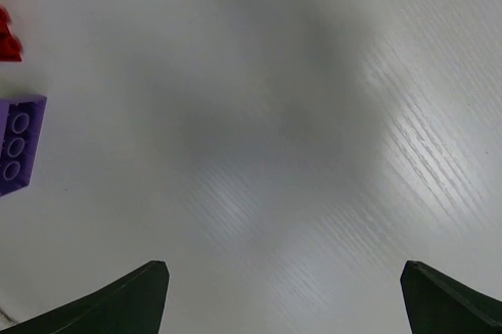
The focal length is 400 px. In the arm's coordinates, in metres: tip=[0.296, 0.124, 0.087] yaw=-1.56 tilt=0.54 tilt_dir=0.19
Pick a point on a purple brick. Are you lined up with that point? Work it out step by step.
Purple brick: pixel (4, 128)
Going straight down, the gripper lands at: (302, 193)
Gap right in the image ≈ -0.164 m
Gap up in the image ≈ 0.043 m
Image right, in the arm's axes = (cos(yaw), sin(yaw)) = (cos(-1.56), sin(-1.56)) = (0.011, -1.000)
Image up, in the arm's axes = (-sin(yaw), cos(yaw)) = (1.000, 0.011)
Move = gap right × image right + gap up × image up = -0.164 × (0.011, -1.000) + 0.043 × (1.000, 0.011) = (0.041, 0.164) m
Target = tip + move = (0.296, 0.124) + (0.041, 0.164) = (0.337, 0.288) m
Length of the move = √(0.041² + 0.164²) = 0.169 m
Lined up (within 0.02 m)? 0.169 ≥ 0.02, so no
